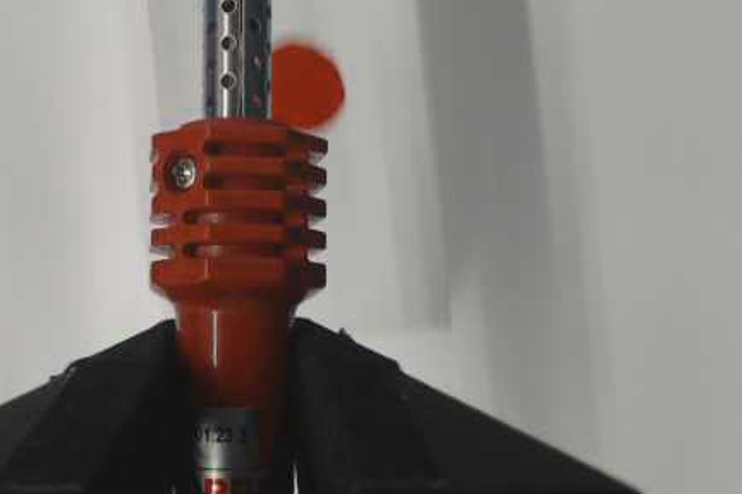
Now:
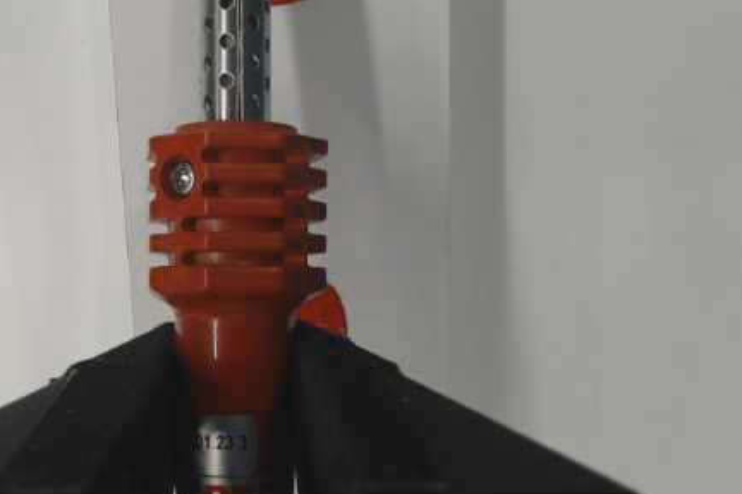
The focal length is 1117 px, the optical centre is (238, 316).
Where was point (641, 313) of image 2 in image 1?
[611, 107]
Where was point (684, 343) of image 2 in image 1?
[652, 134]
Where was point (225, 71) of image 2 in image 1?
moved
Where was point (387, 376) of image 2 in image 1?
on the gripper
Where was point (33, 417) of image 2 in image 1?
on the gripper
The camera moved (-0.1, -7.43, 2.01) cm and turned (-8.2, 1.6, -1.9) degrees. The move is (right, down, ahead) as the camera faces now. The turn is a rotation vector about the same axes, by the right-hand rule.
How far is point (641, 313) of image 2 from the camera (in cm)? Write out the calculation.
Same point in image 1: (611, 107)
Lens distortion: small
With the camera's turn undone = (611, 107) rotated by (8.2, -1.6, 1.9) degrees = (599, -49)
Disparity in y = -49 - 313 = -362 px
Pixels from centre = -49 - 316 = -365 px
Depth = (focal length * move down - pixels from centre * move ahead) / disparity = (1117 * (-7.43) - (-365) * 2.01) / (-362) = (-8299.31 - (-733.65)) / (-362) = -7565.66 / (-362) = 20.9 cm
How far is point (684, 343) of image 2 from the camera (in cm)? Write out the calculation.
Same point in image 1: (652, 134)
Lens distortion: small
With the camera's turn undone = (652, 134) rotated by (8.2, -1.6, 1.9) degrees = (639, -19)
Disparity in y = -19 - 343 = -362 px
Pixels from centre = -19 - 316 = -335 px
Depth = (focal length * move down - pixels from centre * move ahead) / disparity = (1117 * (-7.43) - (-335) * 2.01) / (-362) = (-8299.31 - (-673.35)) / (-362) = -7625.96 / (-362) = 21.1 cm
